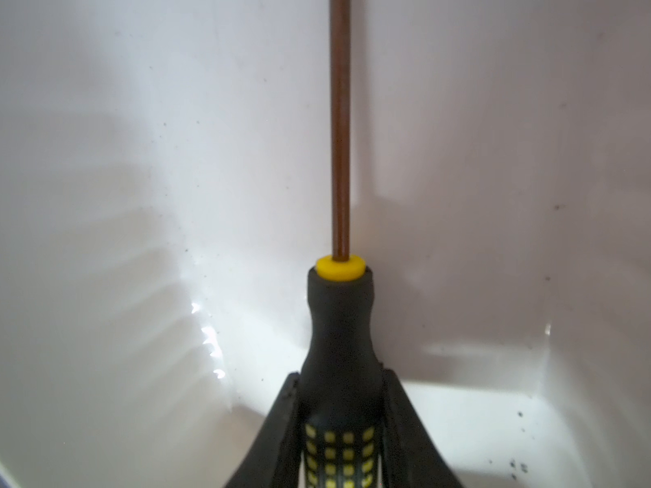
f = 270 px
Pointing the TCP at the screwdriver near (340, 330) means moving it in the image up.
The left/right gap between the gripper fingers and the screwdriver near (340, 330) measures 0.001 metres to the right.
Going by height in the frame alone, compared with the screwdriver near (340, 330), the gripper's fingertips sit lower.
